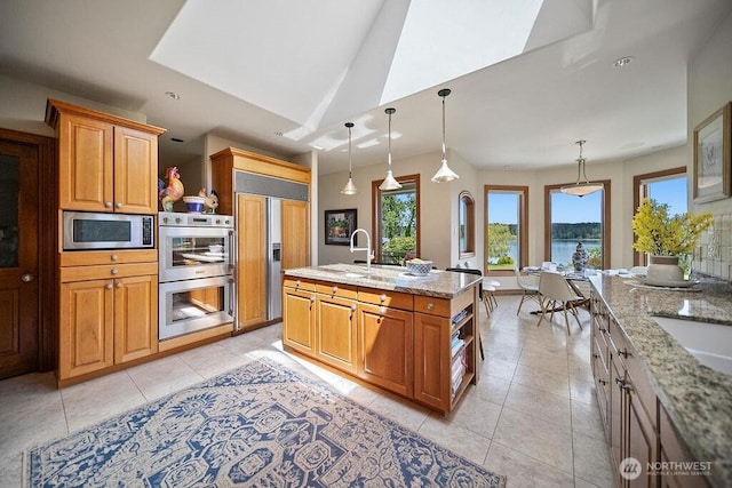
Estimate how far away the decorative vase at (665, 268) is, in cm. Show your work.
Edges: (646, 274), (683, 274)
Actual span ~ 24.5 cm
Apparent span = 683 - 646 = 37 px
Focal length ~ 270 px
Depth = focal length * actual span / apparent span = 270 * 24.5 / 37 = 178.8 cm
